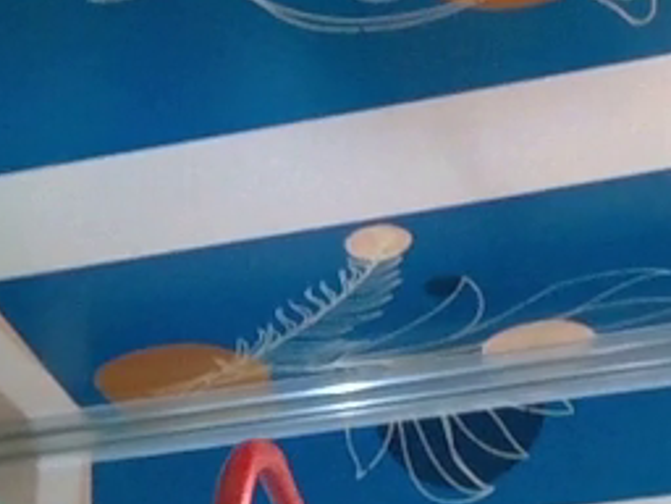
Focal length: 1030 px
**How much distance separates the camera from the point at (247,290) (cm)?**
82.2

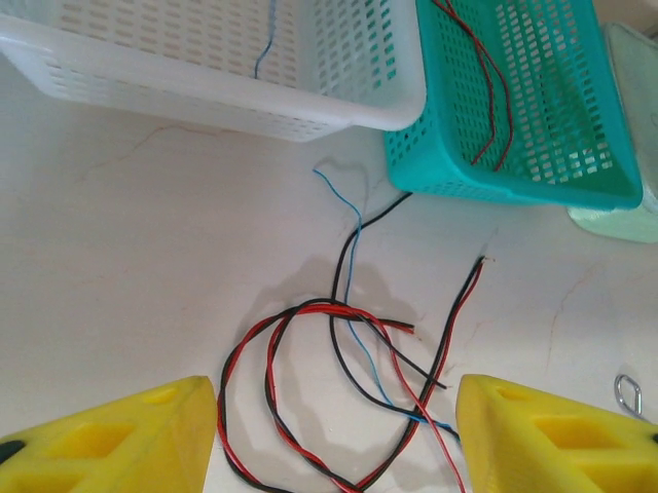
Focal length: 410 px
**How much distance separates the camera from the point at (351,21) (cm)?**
31.8

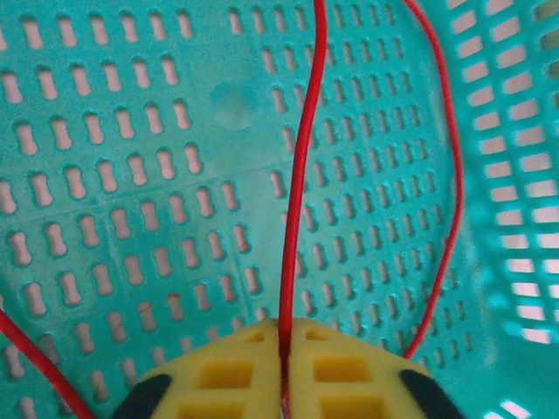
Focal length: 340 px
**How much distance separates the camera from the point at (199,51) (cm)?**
11.7

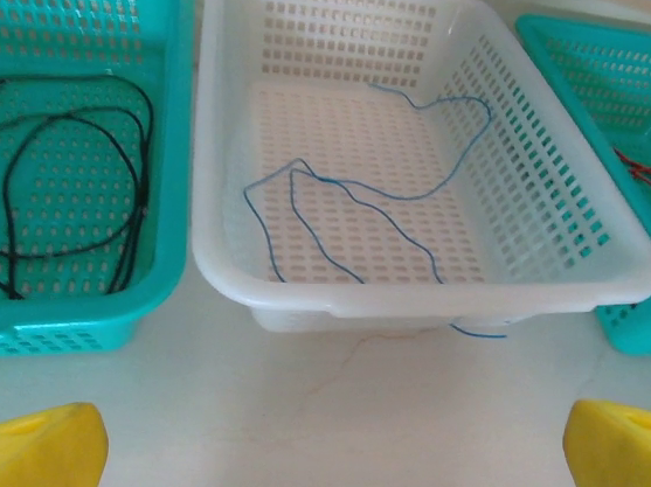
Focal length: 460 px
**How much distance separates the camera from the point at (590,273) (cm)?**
28.7

